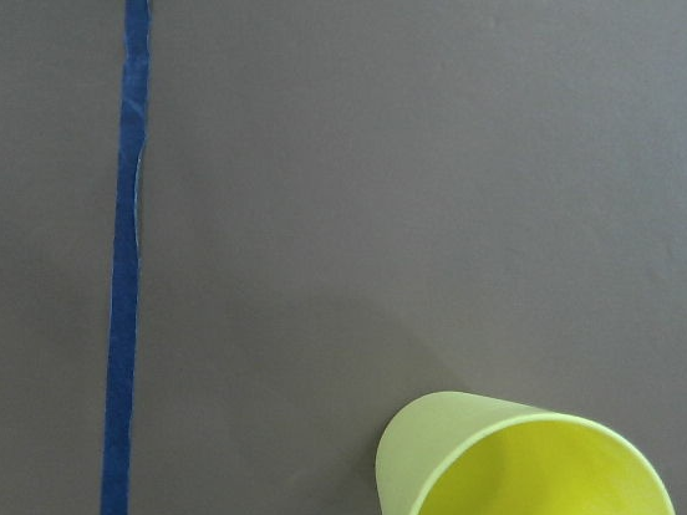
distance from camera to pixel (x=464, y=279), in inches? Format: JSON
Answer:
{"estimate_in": 9.4}
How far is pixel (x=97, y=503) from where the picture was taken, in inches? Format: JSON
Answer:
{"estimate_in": 8.5}
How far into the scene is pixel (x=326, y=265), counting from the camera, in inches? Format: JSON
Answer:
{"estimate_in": 9.0}
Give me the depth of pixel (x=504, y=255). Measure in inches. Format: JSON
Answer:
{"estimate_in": 9.5}
